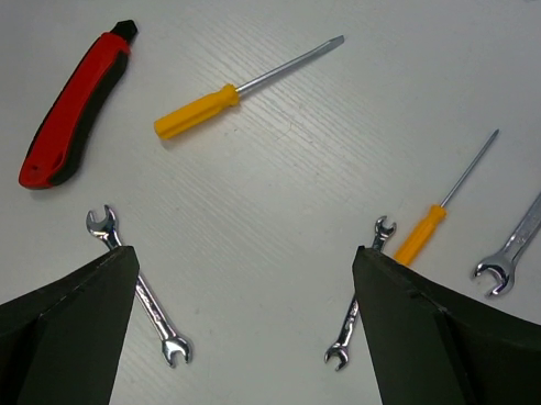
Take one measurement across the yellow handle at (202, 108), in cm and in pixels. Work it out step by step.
Actual size ≈ 6.7 cm
Edges: (156, 133), (236, 92)
Apparent size = √((236 − 156)² + (133 − 92)²) = 90 px
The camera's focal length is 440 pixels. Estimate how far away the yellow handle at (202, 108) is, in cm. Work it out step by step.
Depth = focal length × actual size ÷ apparent size = 440 × 6.7 ÷ 90 = 32.8 cm
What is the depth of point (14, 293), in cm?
33.5
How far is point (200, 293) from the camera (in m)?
0.31
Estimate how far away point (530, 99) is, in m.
0.30
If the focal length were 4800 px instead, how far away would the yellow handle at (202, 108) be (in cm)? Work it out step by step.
Depth = focal length × actual size ÷ apparent size = 4800 × 6.7 ÷ 90 = 357.3 cm
